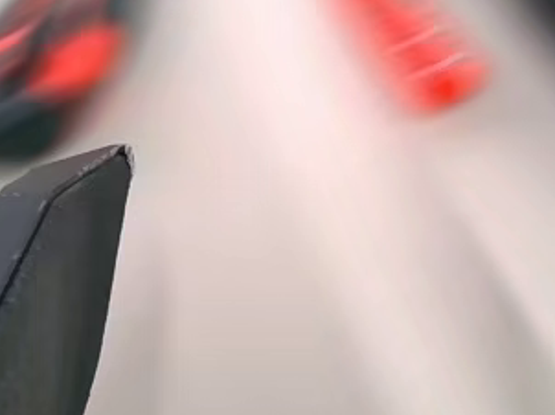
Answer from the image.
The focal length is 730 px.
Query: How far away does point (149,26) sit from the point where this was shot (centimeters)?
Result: 21.7 cm
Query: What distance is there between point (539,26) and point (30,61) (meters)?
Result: 0.151 m
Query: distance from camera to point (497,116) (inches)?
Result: 7.6 in
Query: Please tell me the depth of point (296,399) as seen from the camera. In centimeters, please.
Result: 14.2 cm
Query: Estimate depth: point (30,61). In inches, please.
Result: 7.3 in
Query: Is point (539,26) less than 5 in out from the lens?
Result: no
